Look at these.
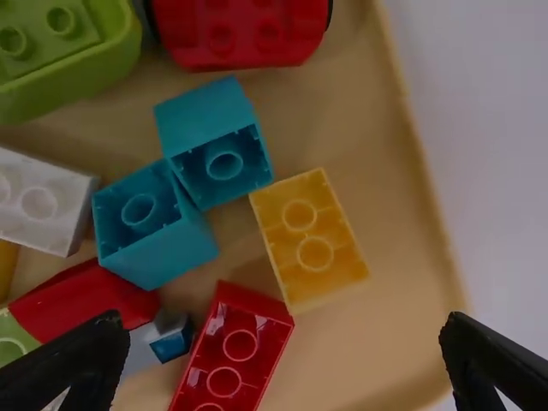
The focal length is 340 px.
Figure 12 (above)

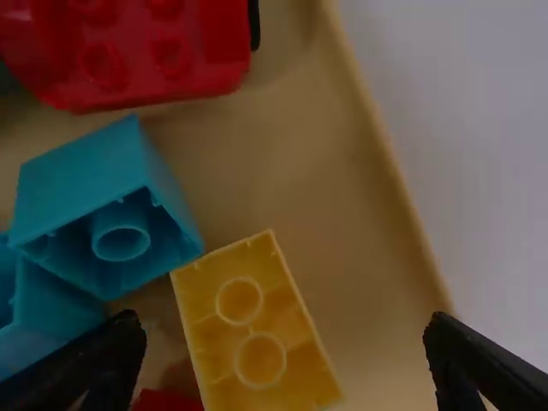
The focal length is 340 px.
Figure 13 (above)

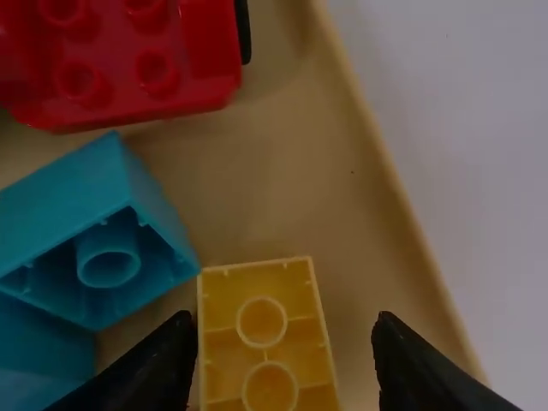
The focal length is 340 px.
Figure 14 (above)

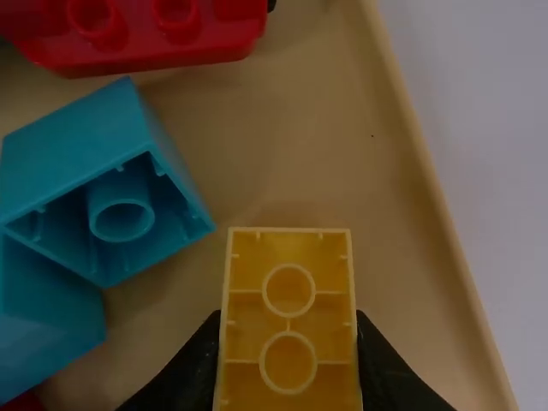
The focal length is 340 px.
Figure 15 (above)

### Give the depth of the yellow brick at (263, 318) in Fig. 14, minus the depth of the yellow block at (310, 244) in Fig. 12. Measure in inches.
-1.5 inches

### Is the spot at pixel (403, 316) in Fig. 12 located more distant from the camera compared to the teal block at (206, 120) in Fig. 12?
yes

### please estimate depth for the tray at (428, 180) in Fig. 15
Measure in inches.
4.0 inches

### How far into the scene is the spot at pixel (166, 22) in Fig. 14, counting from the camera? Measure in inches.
3.0 inches

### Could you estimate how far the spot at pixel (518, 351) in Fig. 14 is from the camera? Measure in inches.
4.6 inches

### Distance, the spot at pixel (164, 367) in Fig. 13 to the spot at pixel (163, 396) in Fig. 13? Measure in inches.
0.3 inches

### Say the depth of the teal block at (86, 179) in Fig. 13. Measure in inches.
3.0 inches

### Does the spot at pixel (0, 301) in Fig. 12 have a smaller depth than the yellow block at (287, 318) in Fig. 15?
no

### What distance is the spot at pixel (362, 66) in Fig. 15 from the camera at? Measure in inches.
3.8 inches

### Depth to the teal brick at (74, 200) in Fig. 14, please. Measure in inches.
2.8 inches

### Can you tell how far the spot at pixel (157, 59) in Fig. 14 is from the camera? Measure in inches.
3.0 inches

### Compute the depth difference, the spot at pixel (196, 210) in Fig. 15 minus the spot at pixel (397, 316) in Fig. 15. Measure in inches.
-1.0 inches

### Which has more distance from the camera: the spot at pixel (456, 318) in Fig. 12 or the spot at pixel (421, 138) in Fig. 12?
the spot at pixel (421, 138) in Fig. 12

